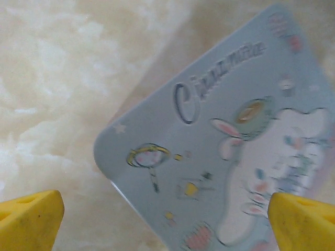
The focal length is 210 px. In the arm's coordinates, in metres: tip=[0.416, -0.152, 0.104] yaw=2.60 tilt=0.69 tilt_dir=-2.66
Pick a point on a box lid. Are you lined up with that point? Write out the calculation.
Box lid: at (219, 157)
Spot straight below the gripper: (155, 196)
Gap right in the image: about 0.040 m
Gap up in the image: about 0.019 m
Image right, in the arm's axes = (cos(yaw), sin(yaw)) = (cos(2.60), sin(2.60)) = (-0.857, 0.516)
Image up, in the arm's axes = (-sin(yaw), cos(yaw)) = (-0.516, -0.857)
Move = gap right * image right + gap up * image up = 0.040 * (-0.857, 0.516) + 0.019 * (-0.516, -0.857) = (-0.044, 0.004) m
Goal = tip + move = (0.416, -0.152) + (-0.044, 0.004) = (0.372, -0.148) m
Distance to move = sqrt((-0.044)^2 + 0.004^2) = 0.044 m
Lined up (within 0.02 m)? 0.044 >= 0.02, so no
